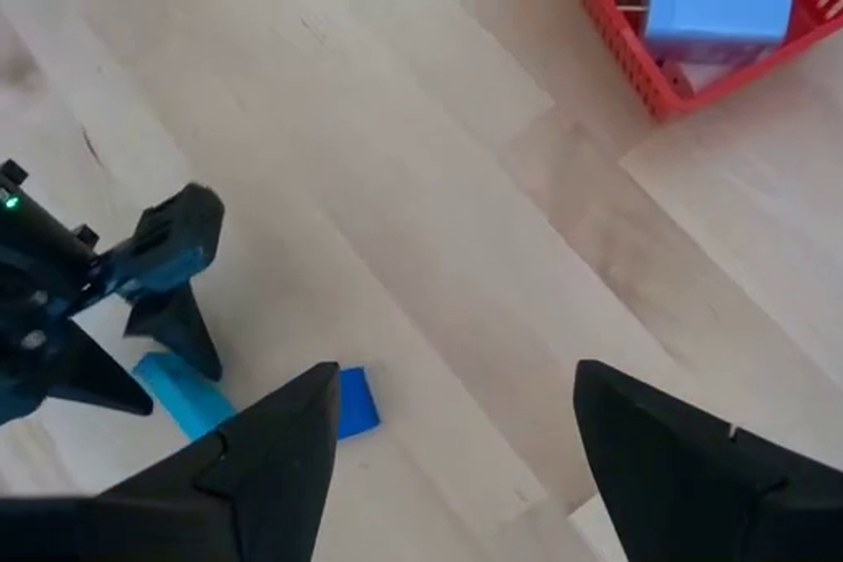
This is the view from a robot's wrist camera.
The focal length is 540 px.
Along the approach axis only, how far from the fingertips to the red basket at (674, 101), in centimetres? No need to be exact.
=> 15 centimetres
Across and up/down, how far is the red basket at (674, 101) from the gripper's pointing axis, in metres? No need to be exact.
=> Right by 0.10 metres, then up by 0.05 metres
